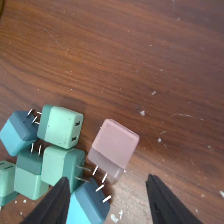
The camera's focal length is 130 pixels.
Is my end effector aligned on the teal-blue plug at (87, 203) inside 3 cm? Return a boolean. false
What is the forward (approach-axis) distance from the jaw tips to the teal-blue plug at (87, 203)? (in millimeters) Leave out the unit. 17
